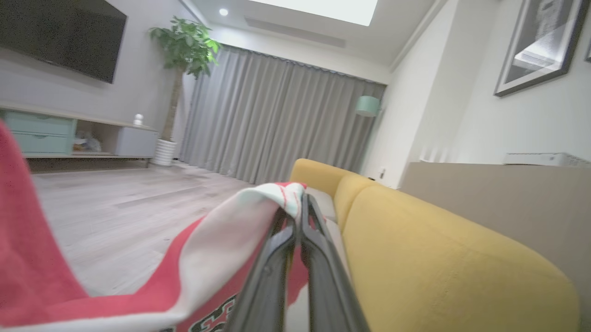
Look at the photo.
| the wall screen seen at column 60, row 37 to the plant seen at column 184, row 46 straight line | 132.2 cm |
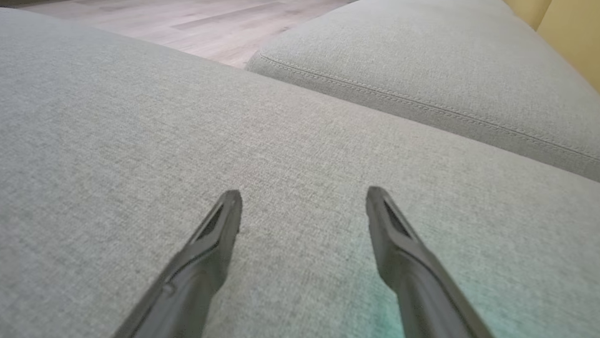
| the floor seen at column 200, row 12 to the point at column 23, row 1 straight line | 99.8 cm |
